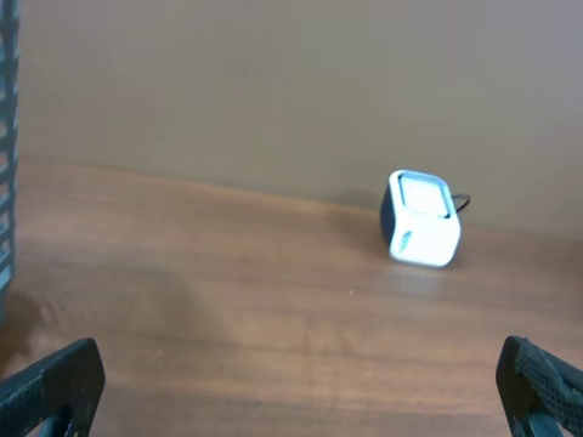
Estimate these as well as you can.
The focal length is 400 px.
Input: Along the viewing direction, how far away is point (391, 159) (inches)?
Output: about 25.2 inches
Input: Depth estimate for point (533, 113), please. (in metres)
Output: about 0.609 metres
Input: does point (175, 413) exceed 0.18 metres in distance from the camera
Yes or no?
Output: yes
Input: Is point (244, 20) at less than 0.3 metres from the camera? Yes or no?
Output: no
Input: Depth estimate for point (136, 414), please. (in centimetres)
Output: about 27.6 centimetres
